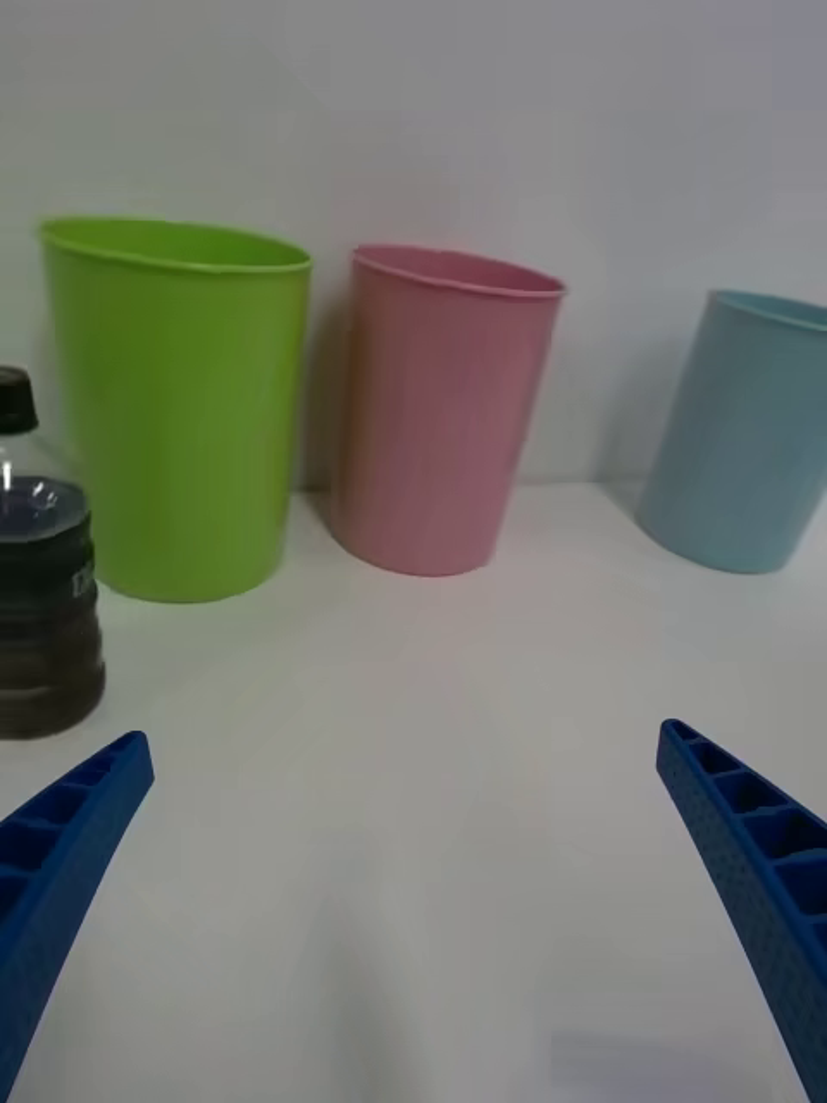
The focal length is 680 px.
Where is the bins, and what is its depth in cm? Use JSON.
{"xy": [445, 411], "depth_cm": 47.6}
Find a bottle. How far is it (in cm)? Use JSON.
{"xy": [38, 569], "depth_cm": 29.9}
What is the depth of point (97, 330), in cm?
37.4
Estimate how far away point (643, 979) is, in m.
0.270
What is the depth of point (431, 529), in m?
0.526
